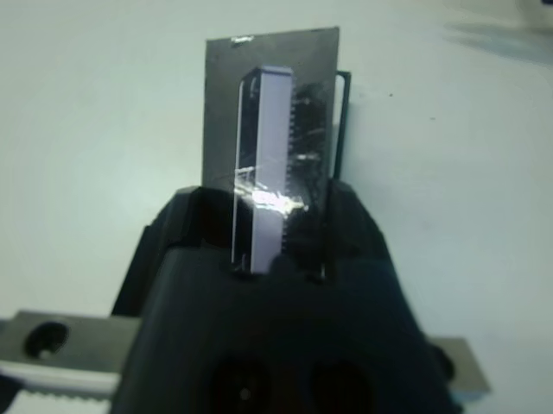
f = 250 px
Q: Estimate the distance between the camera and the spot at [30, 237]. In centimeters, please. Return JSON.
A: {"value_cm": 16.3}
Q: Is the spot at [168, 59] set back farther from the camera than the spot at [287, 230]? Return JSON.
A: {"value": true}
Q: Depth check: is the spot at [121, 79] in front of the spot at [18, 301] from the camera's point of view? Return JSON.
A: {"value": false}
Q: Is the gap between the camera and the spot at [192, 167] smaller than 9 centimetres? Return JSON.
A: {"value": false}
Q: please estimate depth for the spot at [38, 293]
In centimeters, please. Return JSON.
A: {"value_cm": 15.2}
